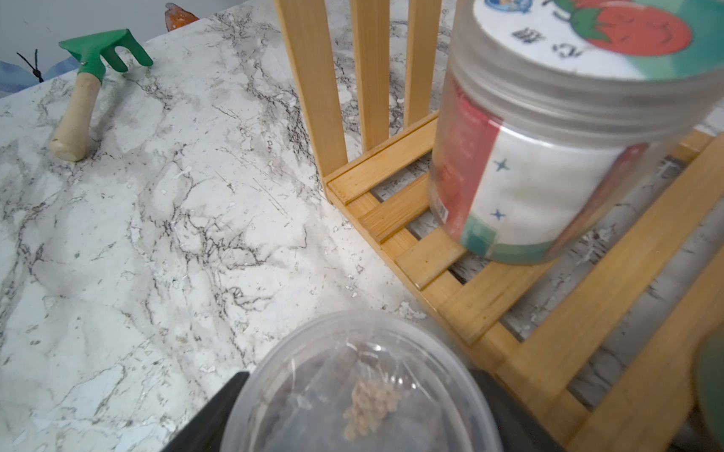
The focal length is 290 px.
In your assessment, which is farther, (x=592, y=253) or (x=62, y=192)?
(x=62, y=192)

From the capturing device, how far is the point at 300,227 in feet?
0.624

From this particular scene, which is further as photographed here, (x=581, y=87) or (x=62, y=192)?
(x=62, y=192)

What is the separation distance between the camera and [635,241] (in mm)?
146

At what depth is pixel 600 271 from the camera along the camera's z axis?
0.139 meters

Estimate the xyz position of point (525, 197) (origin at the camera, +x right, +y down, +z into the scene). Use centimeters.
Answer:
(6.0, -1.0, 10.8)

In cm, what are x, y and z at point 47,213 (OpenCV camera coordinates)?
(-24.6, -0.9, 21.4)

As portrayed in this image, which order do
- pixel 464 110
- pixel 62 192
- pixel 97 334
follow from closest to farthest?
pixel 464 110
pixel 97 334
pixel 62 192

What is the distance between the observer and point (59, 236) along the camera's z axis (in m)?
0.200

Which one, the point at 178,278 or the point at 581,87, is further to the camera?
the point at 178,278

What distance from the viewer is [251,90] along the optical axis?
0.287m

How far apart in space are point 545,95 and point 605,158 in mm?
28

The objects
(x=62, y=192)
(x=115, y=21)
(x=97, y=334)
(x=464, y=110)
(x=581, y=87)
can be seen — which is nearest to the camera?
(x=581, y=87)

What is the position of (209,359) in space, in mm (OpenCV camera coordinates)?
(-81, 66, 148)

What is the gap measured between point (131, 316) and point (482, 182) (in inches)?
7.94

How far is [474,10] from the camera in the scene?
10.0 centimetres

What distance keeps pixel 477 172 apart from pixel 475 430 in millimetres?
81

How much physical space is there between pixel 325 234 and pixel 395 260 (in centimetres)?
5.6

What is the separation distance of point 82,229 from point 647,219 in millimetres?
359

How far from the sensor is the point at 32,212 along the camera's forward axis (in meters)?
0.215

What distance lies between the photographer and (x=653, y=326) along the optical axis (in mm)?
143

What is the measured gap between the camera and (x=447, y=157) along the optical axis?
0.416 ft

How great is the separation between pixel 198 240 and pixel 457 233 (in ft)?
0.546
